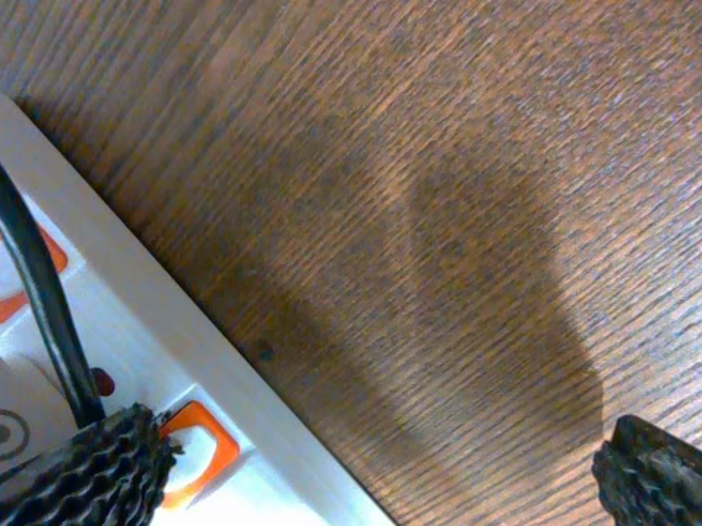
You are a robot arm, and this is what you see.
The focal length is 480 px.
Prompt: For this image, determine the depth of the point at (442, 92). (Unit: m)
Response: 0.093 m

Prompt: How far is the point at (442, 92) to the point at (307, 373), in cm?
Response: 7.2 cm

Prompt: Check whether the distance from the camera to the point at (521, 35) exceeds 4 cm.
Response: Yes

